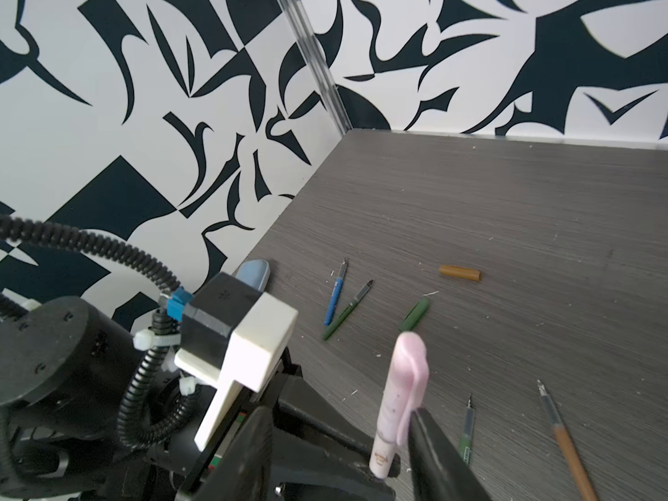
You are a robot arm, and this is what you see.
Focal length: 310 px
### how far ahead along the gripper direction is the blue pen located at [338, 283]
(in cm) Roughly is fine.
39

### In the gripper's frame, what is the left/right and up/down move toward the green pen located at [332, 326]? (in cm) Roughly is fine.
1 left, then 24 down

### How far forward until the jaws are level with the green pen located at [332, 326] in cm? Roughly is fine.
33

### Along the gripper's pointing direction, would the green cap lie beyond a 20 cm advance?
Yes

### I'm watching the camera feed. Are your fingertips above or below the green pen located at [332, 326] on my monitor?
Below

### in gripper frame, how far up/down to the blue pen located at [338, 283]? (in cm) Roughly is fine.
21 down

